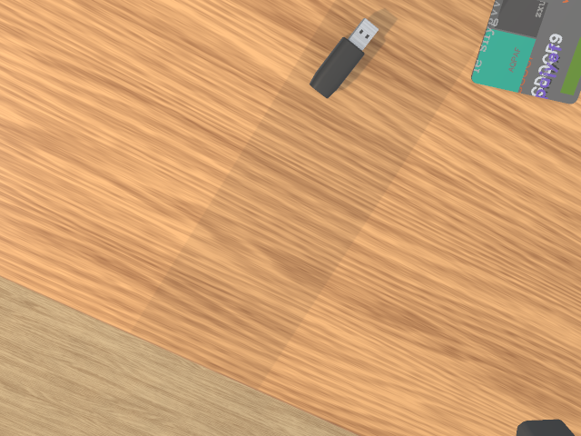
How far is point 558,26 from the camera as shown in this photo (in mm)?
318

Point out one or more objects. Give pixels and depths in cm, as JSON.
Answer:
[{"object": "card", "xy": [541, 46], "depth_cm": 32.0}, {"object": "plug", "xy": [342, 59], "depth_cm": 30.6}]

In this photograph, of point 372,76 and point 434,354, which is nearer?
point 372,76

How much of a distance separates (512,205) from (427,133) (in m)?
0.06

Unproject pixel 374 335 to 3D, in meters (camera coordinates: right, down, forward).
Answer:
(0.046, 0.064, 0.369)

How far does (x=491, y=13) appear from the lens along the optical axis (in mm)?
314

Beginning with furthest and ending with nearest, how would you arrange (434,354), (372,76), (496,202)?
(434,354), (496,202), (372,76)

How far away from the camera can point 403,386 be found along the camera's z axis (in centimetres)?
38.1

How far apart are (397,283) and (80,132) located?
0.592ft

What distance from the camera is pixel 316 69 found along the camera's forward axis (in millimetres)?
318

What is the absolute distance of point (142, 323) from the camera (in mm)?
358

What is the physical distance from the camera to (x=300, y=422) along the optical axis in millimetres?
1336

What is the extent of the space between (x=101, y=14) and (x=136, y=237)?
11.0cm

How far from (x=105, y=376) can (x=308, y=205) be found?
3.443 feet

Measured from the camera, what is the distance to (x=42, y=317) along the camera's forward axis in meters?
1.23

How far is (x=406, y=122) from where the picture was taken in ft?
1.08

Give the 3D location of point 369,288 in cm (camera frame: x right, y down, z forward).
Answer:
(4.2, 3.8, 35.9)

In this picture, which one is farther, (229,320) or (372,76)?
(229,320)
